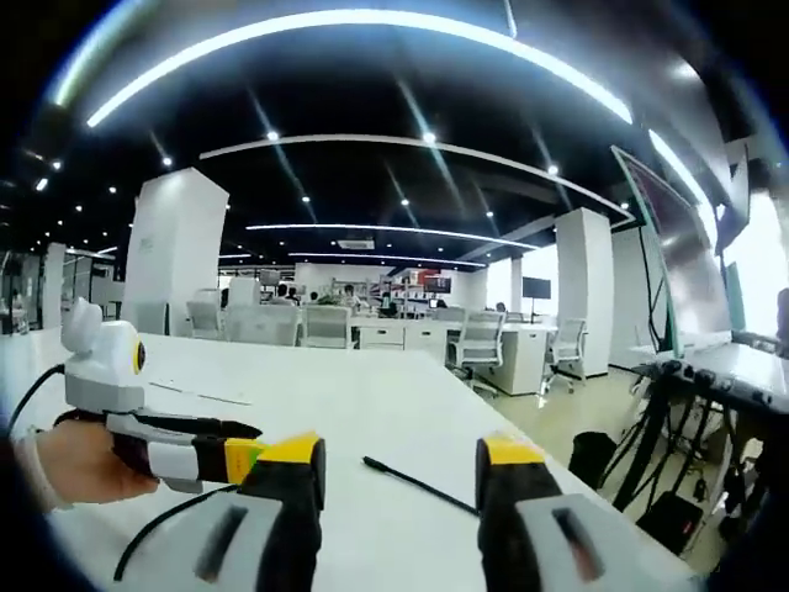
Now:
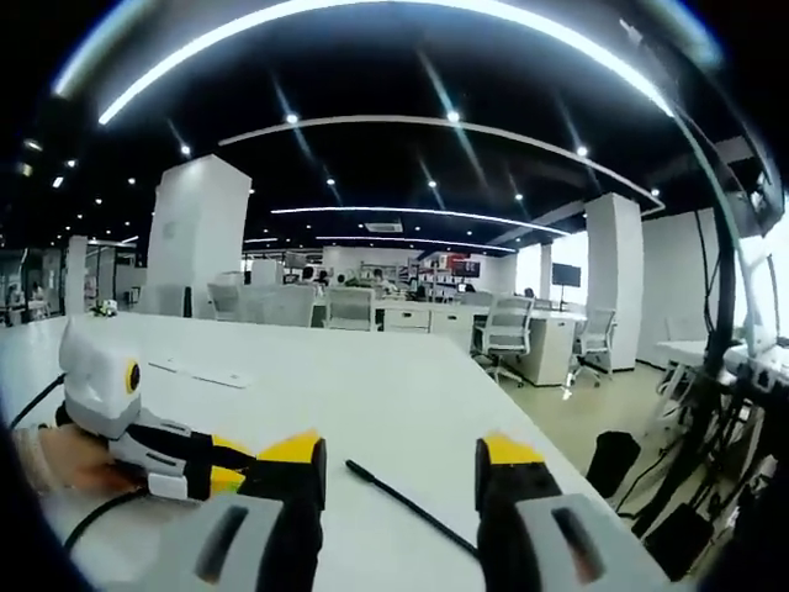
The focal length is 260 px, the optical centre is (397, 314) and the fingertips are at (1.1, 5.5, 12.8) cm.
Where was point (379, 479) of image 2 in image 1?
[393, 469]
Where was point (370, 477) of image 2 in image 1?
[384, 468]
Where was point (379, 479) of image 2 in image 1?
[393, 469]
